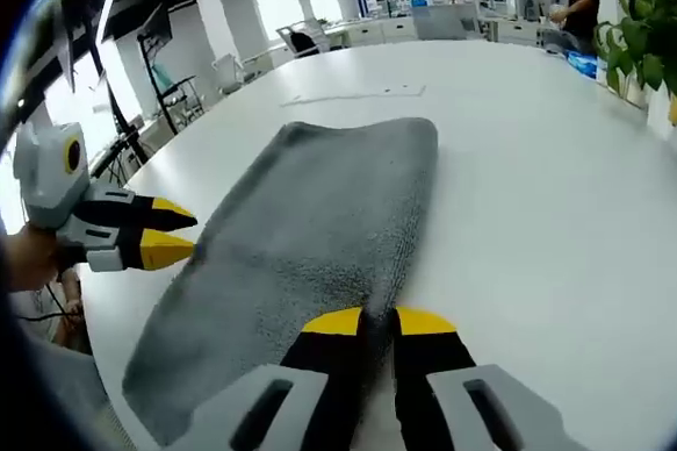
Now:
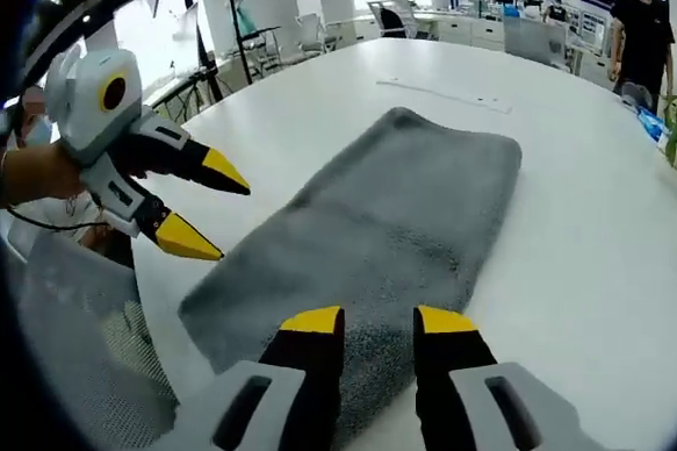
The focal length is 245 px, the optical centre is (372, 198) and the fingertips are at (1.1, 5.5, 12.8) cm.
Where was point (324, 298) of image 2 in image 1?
[237, 352]
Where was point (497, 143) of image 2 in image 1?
[403, 127]
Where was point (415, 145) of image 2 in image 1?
[310, 157]
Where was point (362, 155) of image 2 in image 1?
[254, 185]
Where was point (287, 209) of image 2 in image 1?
[184, 273]
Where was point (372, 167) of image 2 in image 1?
[264, 197]
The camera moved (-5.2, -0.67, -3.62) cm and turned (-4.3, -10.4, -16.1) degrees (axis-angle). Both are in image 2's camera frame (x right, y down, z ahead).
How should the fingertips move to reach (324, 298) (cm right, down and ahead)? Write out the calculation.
Match in image 1: (237, 352)
Lens distortion: too large to triangulate
Estimated depth ≈ 16.2 cm
Right of the camera ≈ -3.4 cm
Down from the camera ≈ 7.1 cm
Offset = (right, down, depth) - fingertips = (-3.4, 7.1, 16.2) - (1.1, 5.5, 12.8) = (-4.5, 1.6, 3.4) cm
Between the fingers? no
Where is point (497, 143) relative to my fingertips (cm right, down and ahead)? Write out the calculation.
Match in image 1: (403, 127)
Lens distortion: too large to triangulate
Estimated depth ≈ 24.4 cm
Right of the camera ≈ 13.9 cm
Down from the camera ≈ -6.1 cm
Offset = (right, down, depth) - fingertips = (13.9, -6.1, 24.4) - (1.1, 5.5, 12.8) = (12.8, -11.6, 11.6) cm
Between the fingers? no
